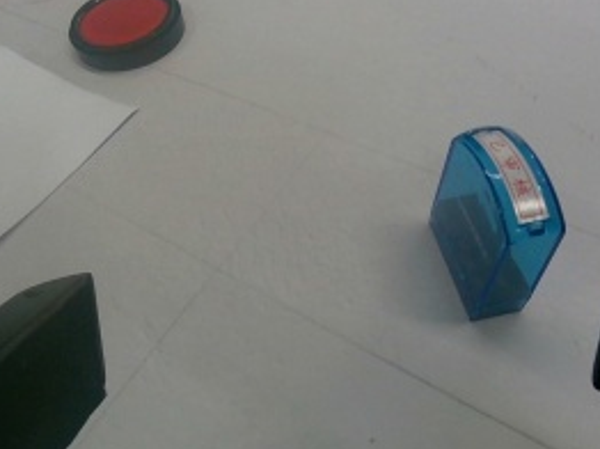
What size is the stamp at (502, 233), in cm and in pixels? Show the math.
Physical size: about 6.3 cm
Edges: (461, 134), (529, 296)
Size in the image = sqrt((529 - 461)^2 + (296 - 134)^2) = 176 px
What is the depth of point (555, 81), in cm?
25.7
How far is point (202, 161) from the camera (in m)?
0.25
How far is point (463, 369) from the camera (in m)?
0.18
